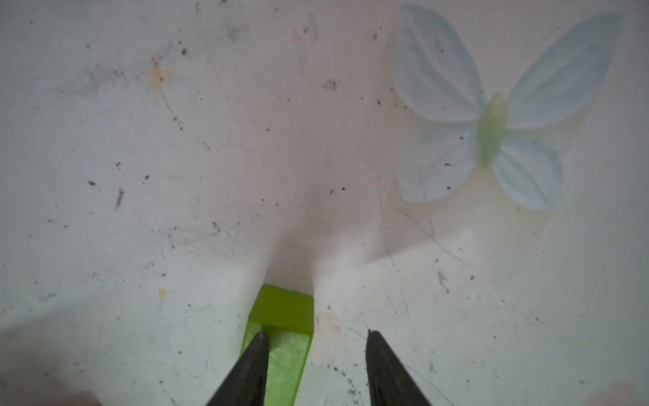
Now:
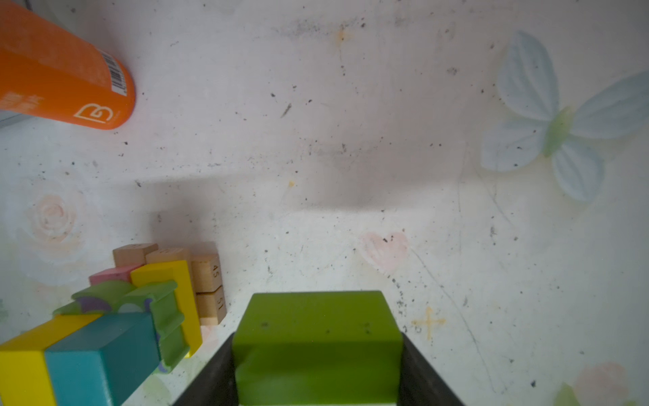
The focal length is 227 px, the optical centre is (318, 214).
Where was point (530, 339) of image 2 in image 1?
[518, 385]
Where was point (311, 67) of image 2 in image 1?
[132, 130]
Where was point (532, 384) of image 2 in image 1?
out of view
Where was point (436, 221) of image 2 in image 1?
[367, 285]
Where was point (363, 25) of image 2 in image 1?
[184, 52]
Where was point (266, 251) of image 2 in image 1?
[161, 382]
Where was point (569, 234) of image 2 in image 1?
[536, 254]
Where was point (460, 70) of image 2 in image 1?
[342, 81]
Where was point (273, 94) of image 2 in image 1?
[92, 182]
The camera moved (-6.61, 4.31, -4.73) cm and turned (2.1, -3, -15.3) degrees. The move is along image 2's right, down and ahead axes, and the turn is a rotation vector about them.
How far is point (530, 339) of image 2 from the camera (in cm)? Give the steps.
Same point in image 1: (518, 385)
Lens distortion: small, but non-square pixels can throw off triangulation
Depth by eye ≈ 17.7 cm
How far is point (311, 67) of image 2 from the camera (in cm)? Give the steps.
Same point in image 1: (132, 130)
Lens distortion: small, but non-square pixels can throw off triangulation
Depth by eye ≈ 16.2 cm
